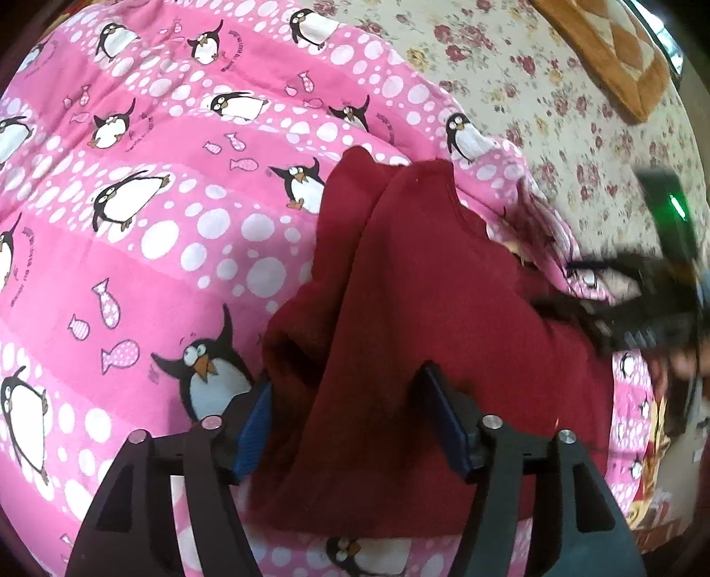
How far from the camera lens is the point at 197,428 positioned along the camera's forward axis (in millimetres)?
65

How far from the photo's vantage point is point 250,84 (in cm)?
19.2

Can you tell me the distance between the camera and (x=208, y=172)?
0.454ft

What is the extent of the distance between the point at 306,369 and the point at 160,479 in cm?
7.1

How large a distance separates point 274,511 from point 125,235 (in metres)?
0.15

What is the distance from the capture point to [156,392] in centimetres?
8.6

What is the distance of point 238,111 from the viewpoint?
0.18m

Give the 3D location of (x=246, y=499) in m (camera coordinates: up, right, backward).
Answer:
(-0.084, -0.046, -0.084)

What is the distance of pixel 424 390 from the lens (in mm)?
100

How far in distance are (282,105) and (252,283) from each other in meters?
0.19

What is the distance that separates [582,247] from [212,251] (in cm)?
43.1

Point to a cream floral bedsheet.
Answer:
[554,88]

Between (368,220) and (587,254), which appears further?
(587,254)

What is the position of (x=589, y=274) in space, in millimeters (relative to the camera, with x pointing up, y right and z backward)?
(36, 370, -313)

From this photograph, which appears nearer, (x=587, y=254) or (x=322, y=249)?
(x=322, y=249)

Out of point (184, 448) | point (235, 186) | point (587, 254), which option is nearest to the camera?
point (184, 448)

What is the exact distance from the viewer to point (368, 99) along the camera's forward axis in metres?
0.21

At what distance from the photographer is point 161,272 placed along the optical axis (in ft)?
0.35
